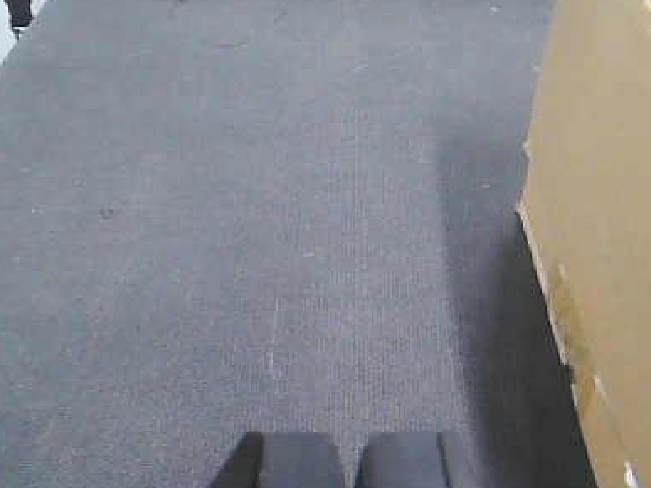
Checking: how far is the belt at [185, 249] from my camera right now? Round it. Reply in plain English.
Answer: About 51 centimeters from the camera.
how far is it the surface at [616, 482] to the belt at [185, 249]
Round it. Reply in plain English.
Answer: Close to 28 centimeters.
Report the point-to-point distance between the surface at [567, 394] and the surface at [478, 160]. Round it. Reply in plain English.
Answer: About 22 centimeters, straight-line.
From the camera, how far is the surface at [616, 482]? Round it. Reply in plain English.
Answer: About 36 centimeters from the camera.
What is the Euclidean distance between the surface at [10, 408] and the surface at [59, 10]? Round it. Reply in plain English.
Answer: About 49 centimeters apart.
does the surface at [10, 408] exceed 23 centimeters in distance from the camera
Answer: yep
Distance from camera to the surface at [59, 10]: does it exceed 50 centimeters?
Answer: yep
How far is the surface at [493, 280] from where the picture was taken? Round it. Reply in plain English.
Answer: Depth: 50 centimeters.
